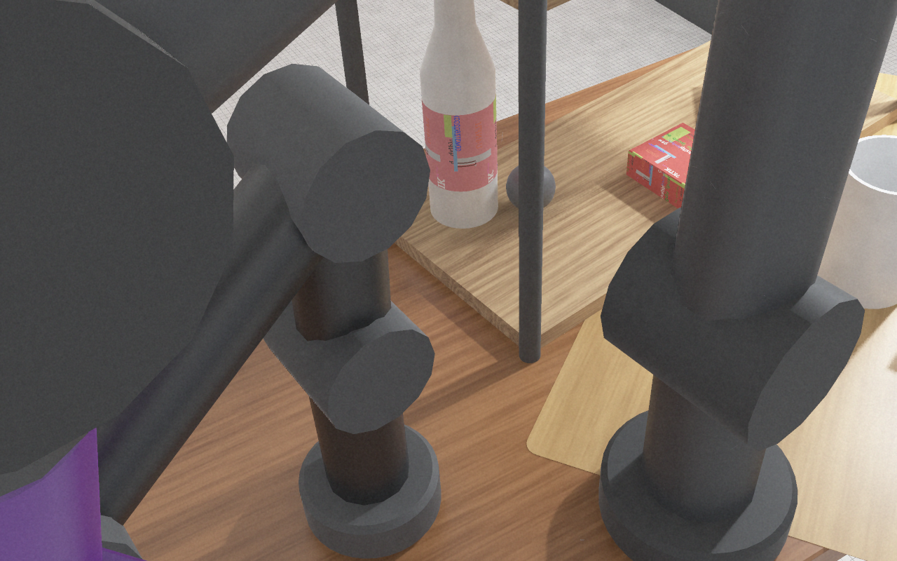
farther one between the mug at 866,227 and the spot at pixel 688,44:
The spot at pixel 688,44
the spot at pixel 168,209-the spot at pixel 321,517 closer to camera:
The spot at pixel 168,209
lens-to-spot at pixel 699,69 distance:
1021 millimetres
the spot at pixel 682,170 to the spot at pixel 155,379 depth separation:
414 millimetres
depth to the spot at pixel 396,510:
620 millimetres
